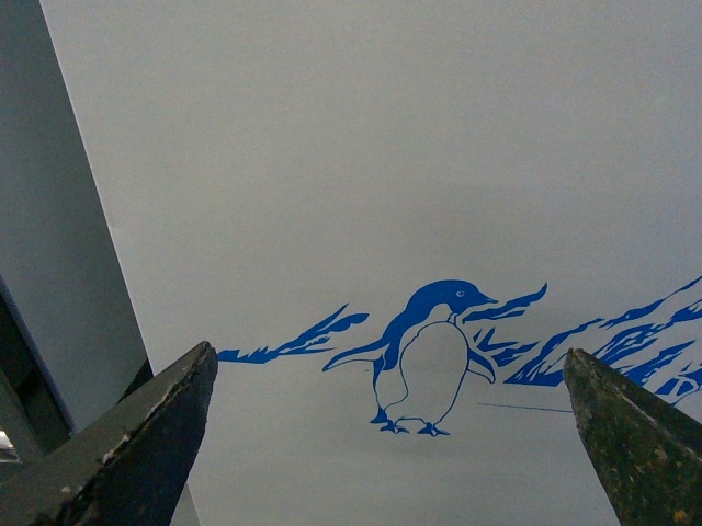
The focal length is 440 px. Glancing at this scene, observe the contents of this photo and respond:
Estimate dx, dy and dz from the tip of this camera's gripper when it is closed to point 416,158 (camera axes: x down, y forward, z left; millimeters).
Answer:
(-75, 110, -23)

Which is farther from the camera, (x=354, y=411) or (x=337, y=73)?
(x=354, y=411)

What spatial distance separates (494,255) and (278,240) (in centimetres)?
11.7

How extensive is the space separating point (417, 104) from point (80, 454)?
0.185m

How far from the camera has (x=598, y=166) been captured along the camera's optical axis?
8.15 inches

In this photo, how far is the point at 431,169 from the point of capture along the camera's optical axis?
0.214 meters

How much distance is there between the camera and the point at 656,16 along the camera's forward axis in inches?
6.99

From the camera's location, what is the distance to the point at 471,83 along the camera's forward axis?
19.4 cm

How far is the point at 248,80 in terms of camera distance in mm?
202

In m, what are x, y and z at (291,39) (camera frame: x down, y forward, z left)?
(-0.101, 0.192, 0.026)

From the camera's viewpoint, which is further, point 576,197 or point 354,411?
point 354,411

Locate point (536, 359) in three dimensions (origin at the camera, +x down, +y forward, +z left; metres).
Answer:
(0.055, 0.264, -0.113)

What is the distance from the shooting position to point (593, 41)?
0.182 meters

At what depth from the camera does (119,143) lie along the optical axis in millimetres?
223

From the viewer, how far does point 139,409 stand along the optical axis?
7.4 cm

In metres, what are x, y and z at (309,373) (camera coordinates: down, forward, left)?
(0.067, 0.282, 0.026)

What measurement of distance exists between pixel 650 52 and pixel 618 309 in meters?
0.132

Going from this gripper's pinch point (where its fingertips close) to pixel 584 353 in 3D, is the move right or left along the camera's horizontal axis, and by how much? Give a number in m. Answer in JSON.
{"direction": "right", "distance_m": 0.043}

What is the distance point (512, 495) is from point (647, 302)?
0.178 meters

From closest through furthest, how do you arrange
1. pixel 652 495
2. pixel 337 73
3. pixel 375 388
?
pixel 652 495 < pixel 337 73 < pixel 375 388

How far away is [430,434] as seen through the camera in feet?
0.996

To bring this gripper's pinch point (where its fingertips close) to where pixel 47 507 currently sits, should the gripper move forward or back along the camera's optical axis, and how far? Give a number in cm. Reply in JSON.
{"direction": "back", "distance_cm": 4.6}

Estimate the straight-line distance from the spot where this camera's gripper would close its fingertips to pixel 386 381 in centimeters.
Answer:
18.6

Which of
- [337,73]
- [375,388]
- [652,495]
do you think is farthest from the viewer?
[375,388]

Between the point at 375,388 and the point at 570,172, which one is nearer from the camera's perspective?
the point at 570,172

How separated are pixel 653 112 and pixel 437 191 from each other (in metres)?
0.100

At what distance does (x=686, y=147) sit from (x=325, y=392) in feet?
0.780
